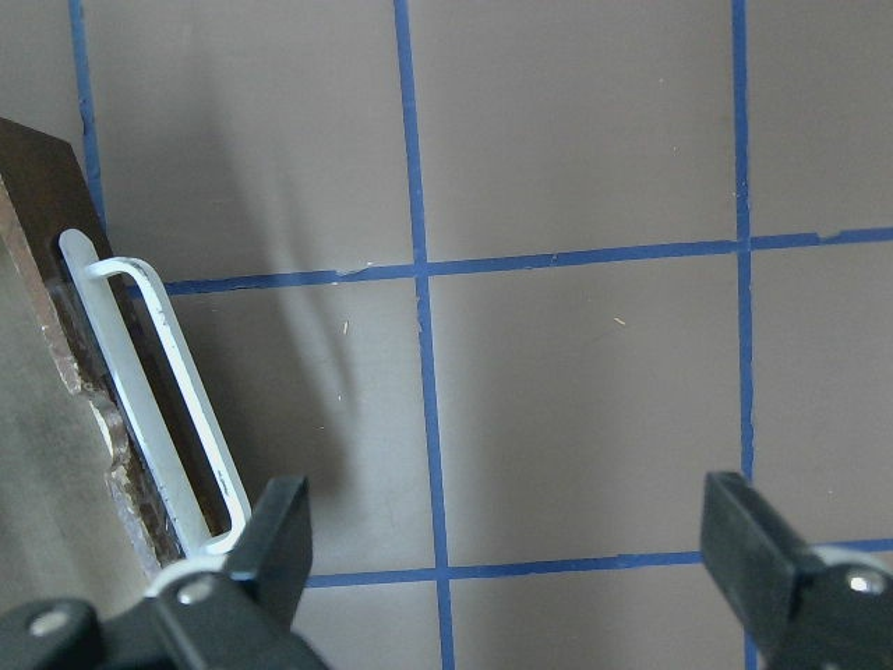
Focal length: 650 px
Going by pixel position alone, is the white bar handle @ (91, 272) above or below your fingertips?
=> above
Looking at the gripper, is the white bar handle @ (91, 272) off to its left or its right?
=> left
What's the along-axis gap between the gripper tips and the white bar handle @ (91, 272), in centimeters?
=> approximately 17.8cm
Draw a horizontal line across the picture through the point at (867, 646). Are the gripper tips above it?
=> yes
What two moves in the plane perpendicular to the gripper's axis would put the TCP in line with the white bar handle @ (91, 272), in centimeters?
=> left 20.1cm; up 3.2cm
